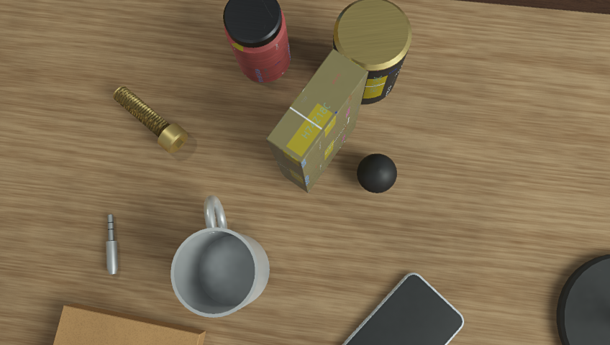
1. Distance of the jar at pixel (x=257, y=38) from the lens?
46.5 centimeters
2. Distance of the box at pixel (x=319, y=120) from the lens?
38.4 centimeters
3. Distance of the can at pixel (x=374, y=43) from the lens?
45.6 centimeters
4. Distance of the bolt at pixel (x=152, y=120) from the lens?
54.1 centimeters
